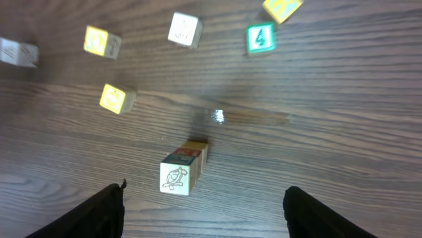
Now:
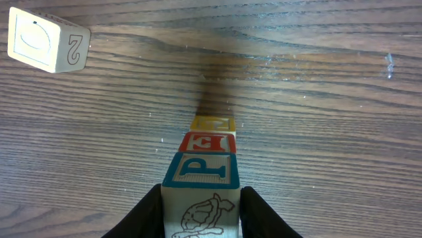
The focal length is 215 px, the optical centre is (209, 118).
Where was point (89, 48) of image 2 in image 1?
[135, 101]
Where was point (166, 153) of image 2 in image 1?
hidden
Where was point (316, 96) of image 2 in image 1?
[253, 134]
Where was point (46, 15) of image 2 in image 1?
[119, 87]
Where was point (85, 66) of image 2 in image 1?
[131, 110]
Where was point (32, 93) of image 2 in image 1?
[101, 122]
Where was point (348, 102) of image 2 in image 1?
[271, 139]
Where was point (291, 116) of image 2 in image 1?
[239, 145]
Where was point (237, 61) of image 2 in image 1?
[210, 113]
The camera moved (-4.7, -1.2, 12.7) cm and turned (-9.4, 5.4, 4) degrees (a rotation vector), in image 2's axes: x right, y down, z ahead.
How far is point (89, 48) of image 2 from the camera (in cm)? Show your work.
Same point in image 1: (135, 101)
Lens distortion: small
Corrected for the turn = (135, 101) rotated by (9.4, -5.4, -4) degrees = (107, 70)
Shift in y = 70 - 48 = 22 px
Pixels from centre = 70 - 118 = -48 px
Depth = (focal length * move down - pixels from centre * move ahead) / shift = (215 * (-1.2) - (-48) * 12.7) / 22 = (-258 - (-609.6)) / 22 = 351.6 / 22 = 16.0 cm
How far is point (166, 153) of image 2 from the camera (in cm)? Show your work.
Same point in image 1: hidden, so can't triangulate
Depth by eye: about 17.6 cm
